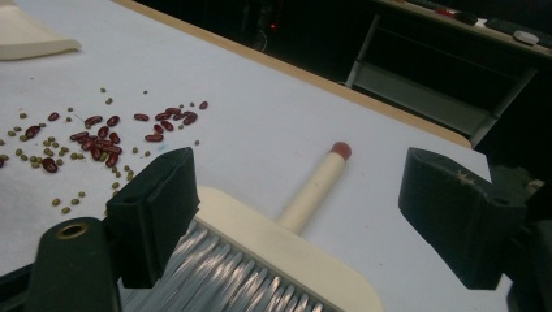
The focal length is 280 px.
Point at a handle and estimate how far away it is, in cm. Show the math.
Pixel: (293, 217)
Edge pixels: (307, 180), (325, 193)
Size in the image = sqrt((325 - 307)**2 + (193 - 180)**2) = 22 px
Physical size ~ 2.0 cm
Distance = focal length * physical size / size in the image = 280 * 2.0 / 22 = 25.5 cm
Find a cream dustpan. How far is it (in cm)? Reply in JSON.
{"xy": [21, 46], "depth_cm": 32.5}
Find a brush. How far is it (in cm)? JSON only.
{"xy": [244, 267], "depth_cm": 18.0}
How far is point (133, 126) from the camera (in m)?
0.284
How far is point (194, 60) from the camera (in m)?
0.437
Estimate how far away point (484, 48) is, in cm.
100.0
